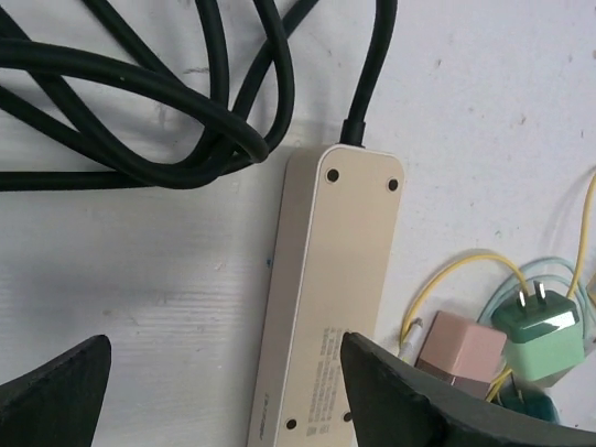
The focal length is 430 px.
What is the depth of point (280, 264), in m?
0.199
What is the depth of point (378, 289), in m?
0.200
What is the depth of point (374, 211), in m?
0.187
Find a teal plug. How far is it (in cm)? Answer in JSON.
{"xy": [543, 325], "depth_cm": 25.7}
